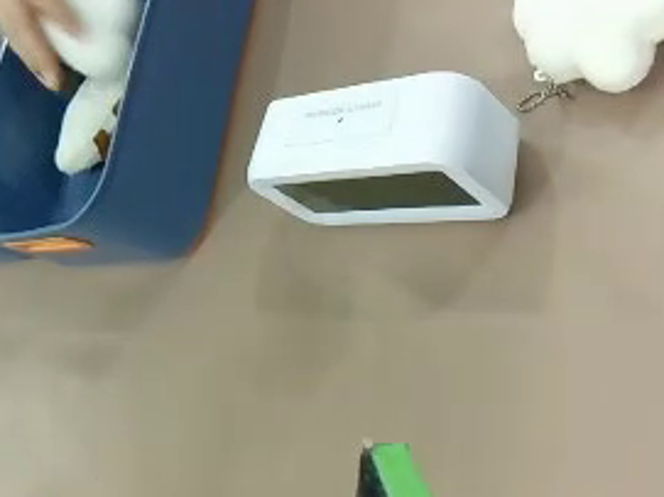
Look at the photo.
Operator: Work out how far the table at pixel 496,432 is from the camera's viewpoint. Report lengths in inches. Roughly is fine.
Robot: 16 inches
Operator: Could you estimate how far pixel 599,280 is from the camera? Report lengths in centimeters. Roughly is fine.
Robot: 40 centimeters
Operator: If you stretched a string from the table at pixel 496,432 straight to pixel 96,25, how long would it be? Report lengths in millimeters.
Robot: 362 millimeters
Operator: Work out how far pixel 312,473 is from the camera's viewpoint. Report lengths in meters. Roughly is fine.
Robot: 0.47 meters
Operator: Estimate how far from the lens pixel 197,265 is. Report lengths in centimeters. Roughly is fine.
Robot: 59 centimeters
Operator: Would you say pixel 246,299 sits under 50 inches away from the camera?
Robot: yes
